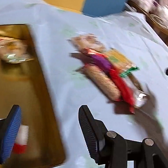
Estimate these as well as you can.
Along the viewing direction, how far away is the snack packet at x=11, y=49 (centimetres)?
22.0
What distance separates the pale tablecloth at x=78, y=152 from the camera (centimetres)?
20.3
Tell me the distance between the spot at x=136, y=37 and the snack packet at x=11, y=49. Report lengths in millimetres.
554
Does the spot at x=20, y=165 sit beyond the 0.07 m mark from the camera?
yes
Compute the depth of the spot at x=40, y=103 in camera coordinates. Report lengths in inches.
8.6
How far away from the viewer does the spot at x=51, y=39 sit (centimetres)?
32.5
